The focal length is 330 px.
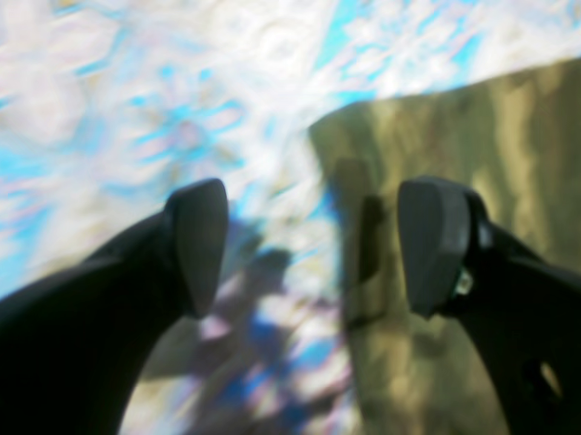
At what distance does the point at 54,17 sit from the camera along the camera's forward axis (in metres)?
0.188

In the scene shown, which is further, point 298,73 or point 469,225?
point 298,73

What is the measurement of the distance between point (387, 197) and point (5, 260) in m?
0.198

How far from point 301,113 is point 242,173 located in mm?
46

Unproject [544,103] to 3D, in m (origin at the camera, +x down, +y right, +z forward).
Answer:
(-0.067, 0.149, 0.178)

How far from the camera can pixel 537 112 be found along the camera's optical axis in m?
0.178

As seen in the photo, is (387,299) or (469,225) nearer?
(469,225)

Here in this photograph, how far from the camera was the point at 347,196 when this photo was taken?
6.97 inches

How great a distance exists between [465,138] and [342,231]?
0.089 meters

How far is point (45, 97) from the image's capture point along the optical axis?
0.184 meters

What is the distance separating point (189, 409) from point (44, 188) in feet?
0.442

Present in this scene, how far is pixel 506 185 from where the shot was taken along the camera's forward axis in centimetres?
17.7

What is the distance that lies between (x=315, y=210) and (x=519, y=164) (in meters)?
0.122

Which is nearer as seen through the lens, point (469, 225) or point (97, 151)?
point (469, 225)

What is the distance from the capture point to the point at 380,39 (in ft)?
0.595

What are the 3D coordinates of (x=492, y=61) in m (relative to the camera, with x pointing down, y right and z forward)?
(-0.091, 0.117, 0.179)

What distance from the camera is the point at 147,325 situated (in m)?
0.078

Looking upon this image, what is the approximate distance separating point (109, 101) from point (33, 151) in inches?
1.80

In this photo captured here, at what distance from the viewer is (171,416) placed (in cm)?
17.0

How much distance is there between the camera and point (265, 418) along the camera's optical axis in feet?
0.560

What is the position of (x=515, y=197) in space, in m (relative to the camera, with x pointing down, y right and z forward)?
(-0.011, 0.129, 0.176)
